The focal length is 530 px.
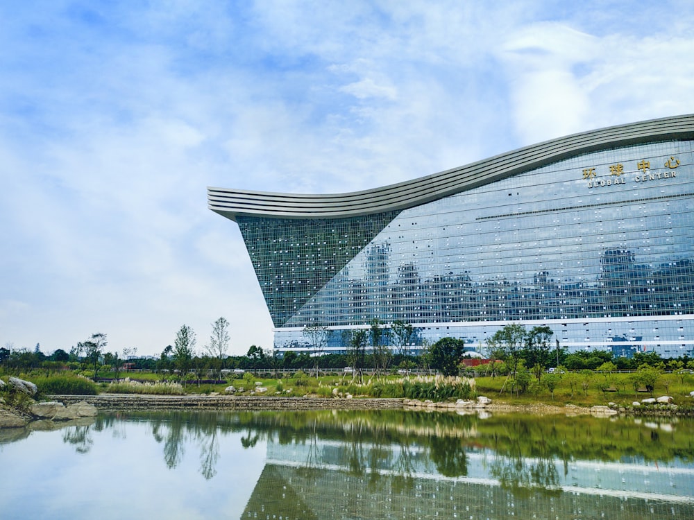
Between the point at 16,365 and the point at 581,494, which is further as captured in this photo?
the point at 16,365

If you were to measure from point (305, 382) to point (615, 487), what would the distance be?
51.6 metres

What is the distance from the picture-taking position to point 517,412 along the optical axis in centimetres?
4434

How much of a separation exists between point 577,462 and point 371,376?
168ft

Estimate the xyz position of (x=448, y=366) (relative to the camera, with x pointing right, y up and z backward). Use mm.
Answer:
(13265, -13899, -69625)

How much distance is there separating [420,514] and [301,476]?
19.1ft

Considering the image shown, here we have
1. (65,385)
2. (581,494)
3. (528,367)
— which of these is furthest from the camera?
(528,367)

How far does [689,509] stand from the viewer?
14.0 metres

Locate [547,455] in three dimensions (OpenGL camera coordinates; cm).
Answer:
(822, -802, -2183)

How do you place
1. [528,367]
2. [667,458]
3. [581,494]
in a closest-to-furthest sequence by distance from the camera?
[581,494], [667,458], [528,367]

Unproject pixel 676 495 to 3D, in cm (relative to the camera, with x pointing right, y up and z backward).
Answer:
(952, -681, -1543)

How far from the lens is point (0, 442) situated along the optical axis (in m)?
24.4

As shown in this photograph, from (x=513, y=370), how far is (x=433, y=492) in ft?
160

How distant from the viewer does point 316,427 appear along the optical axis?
108 feet

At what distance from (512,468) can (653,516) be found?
6.36 meters

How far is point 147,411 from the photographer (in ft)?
144

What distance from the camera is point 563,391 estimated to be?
2063 inches

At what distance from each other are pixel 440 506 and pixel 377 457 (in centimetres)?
753

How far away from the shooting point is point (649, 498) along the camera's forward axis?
50.0 ft

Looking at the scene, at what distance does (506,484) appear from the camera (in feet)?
56.0

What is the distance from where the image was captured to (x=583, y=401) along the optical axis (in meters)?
49.0
